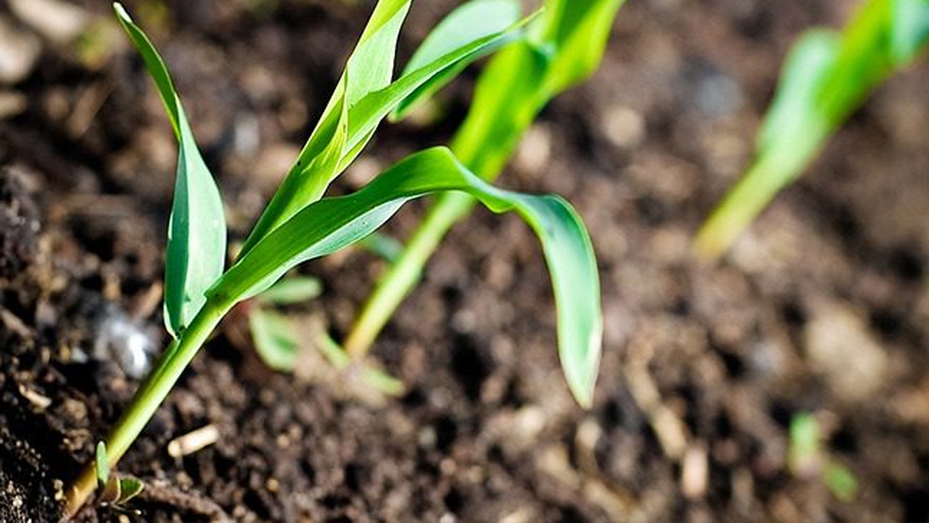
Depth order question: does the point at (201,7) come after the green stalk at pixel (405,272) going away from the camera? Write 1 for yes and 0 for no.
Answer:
1
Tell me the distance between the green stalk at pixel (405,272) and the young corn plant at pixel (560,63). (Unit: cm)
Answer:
About 5 cm
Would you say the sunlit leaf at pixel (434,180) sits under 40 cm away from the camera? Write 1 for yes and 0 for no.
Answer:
1
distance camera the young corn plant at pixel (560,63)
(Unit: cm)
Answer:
About 29 cm
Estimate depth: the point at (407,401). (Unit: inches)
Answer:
About 13 in
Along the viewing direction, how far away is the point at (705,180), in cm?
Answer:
About 42 cm
